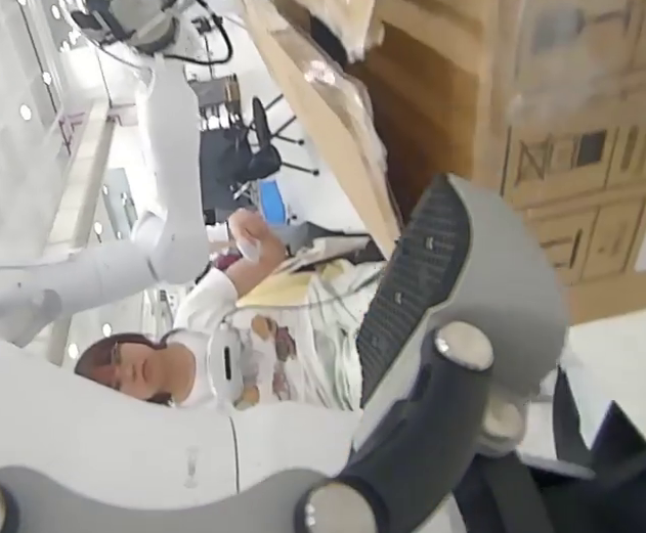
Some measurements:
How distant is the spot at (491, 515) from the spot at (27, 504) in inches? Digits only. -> 2.7
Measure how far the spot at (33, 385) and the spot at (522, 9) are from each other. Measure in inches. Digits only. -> 19.4
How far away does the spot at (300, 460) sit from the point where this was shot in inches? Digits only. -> 19.0
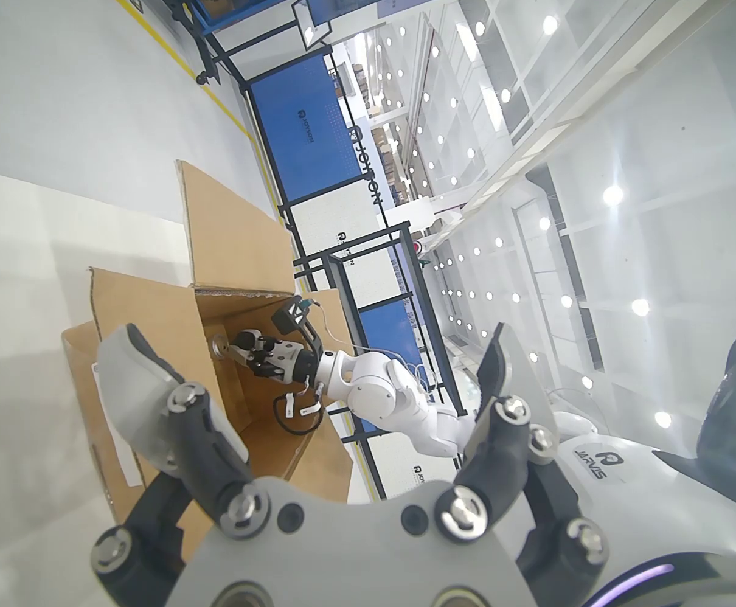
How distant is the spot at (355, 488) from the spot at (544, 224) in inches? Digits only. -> 195.4
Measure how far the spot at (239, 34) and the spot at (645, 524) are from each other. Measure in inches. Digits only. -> 160.5
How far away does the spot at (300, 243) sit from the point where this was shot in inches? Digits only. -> 130.5
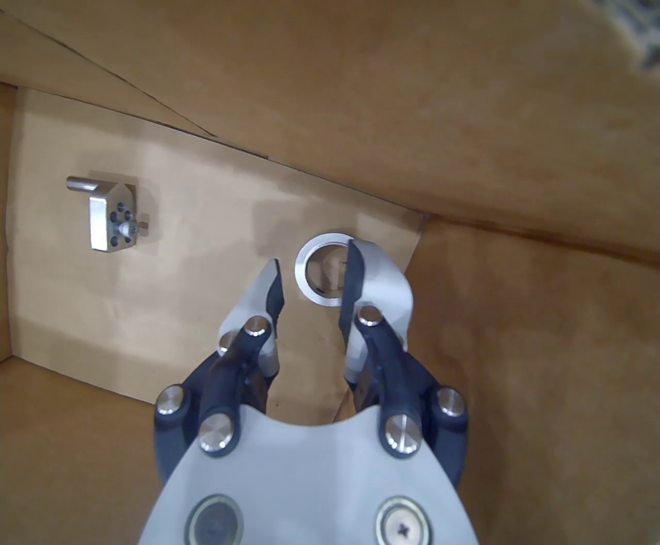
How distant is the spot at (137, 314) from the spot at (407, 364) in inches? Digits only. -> 7.8
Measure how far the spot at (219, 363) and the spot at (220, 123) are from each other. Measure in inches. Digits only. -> 3.7
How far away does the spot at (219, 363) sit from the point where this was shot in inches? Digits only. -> 2.9
